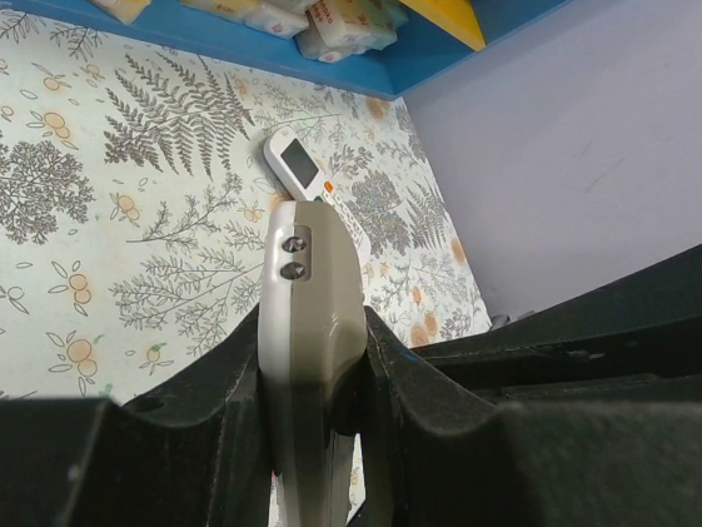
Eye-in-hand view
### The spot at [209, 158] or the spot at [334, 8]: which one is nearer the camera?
spot at [209, 158]

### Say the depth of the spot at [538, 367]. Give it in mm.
149

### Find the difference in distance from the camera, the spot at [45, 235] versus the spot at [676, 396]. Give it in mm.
119

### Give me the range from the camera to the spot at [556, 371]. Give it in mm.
151

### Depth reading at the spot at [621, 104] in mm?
646

